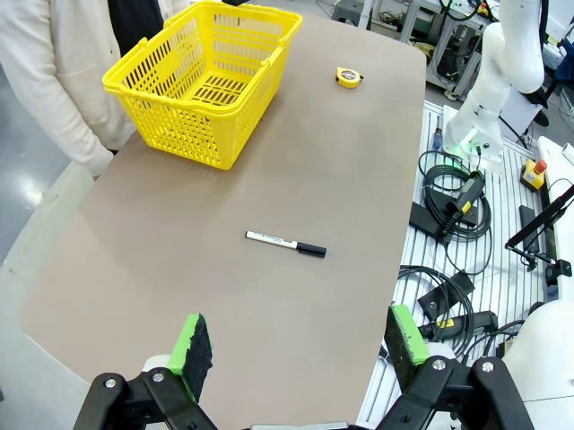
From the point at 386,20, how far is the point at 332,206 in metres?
3.040

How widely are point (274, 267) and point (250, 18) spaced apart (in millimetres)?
511

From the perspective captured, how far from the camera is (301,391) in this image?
1.428 ft

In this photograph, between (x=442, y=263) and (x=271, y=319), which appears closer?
(x=271, y=319)

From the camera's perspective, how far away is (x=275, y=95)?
0.712m

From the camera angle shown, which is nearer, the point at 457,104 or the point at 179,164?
the point at 179,164

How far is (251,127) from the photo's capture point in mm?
606

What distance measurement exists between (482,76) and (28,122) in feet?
9.132

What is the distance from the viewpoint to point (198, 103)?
1.366 feet

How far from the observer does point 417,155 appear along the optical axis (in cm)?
67.4

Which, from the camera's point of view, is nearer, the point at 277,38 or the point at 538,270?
the point at 277,38

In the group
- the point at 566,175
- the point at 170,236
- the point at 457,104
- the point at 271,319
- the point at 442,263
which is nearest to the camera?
the point at 271,319

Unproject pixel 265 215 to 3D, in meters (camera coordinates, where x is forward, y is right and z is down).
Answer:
(0.563, -0.046, -0.026)

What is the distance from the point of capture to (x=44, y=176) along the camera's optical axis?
1.589 meters

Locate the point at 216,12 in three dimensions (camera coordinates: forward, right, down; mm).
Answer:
(580, -164, -472)

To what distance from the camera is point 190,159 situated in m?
0.603

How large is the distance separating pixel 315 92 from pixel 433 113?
1.685 feet

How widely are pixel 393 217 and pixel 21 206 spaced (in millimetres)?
2037

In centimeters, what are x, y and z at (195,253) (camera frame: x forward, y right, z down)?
(51.8, -16.0, 3.8)

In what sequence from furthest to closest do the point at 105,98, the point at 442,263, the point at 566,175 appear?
the point at 566,175 → the point at 442,263 → the point at 105,98

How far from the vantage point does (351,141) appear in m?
0.667

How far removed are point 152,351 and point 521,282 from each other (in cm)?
87.7

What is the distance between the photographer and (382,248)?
55.8cm
